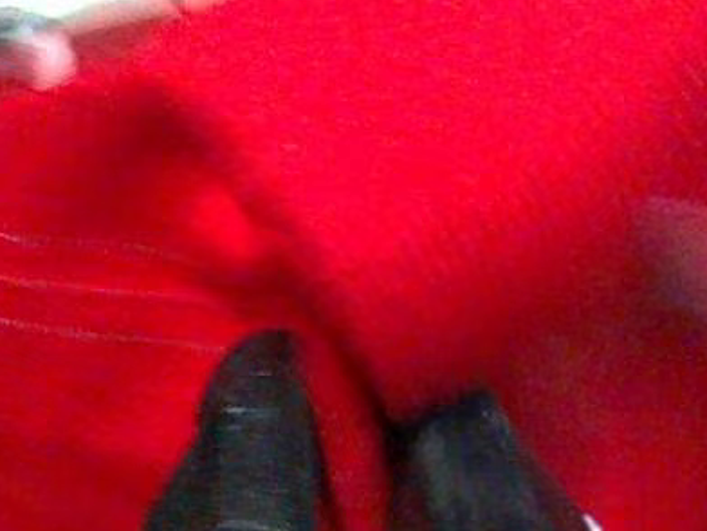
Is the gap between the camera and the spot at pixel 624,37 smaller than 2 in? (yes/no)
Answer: no
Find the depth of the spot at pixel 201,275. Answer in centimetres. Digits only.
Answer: 9.6
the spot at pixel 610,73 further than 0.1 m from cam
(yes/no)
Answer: no
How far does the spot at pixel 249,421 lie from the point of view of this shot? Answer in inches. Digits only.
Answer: 2.6
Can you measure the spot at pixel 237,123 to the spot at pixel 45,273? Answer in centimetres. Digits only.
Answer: 4.6
